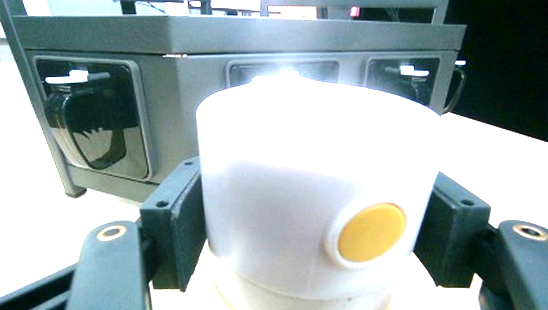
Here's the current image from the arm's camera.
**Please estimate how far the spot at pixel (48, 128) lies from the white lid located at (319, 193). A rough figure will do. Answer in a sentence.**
The real-world distance between the spot at pixel (48, 128) and the white lid located at (319, 193) is approximately 10 inches.

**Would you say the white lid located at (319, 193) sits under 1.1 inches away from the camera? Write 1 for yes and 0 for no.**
0

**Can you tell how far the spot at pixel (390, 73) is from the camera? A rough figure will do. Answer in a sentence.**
Along the camera's viewing axis, the spot at pixel (390, 73) is 9 inches out.

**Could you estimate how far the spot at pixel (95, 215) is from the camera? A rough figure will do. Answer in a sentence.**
The distance from the camera to the spot at pixel (95, 215) is 9 inches.

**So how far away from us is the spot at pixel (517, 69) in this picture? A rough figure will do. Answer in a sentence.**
The estimated depth of the spot at pixel (517, 69) from the camera is 40 inches.

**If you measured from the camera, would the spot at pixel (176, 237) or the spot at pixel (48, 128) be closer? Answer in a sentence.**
Of the spot at pixel (176, 237) and the spot at pixel (48, 128), the camera is closer to the spot at pixel (176, 237).

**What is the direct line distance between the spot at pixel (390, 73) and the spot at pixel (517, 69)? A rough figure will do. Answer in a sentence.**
As the crow flies, the spot at pixel (390, 73) to the spot at pixel (517, 69) is 45 inches.

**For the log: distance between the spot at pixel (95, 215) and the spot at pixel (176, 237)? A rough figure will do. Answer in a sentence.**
The 3D distance between the spot at pixel (95, 215) and the spot at pixel (176, 237) comes to 9 inches.

